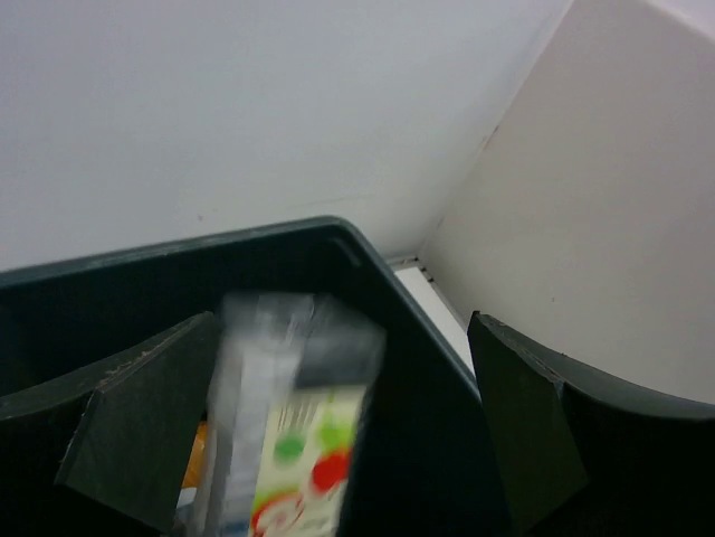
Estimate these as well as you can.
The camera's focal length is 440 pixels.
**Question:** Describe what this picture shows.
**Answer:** Two dark gripper fingers reach toward a dark container holding a blurry, partly transparent package with a colourful label, with pale walls behind.

**Question:** Give the depth of point (431, 179) relative to the camera.
**Answer:** Point (431, 179) appears at a camera distance of 31.4 inches.

**Question:** At what distance from the camera does the bin @ (430, 448) appear?
**Answer:** The distance from the camera to the bin @ (430, 448) is 13.3 inches.

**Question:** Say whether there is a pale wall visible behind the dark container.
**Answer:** Yes, there is.

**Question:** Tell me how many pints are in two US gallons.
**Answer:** There are 16 US pints in two US gallons.

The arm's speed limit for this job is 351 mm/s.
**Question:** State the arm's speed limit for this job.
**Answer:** The arm's speed limit is 351 mm/s.

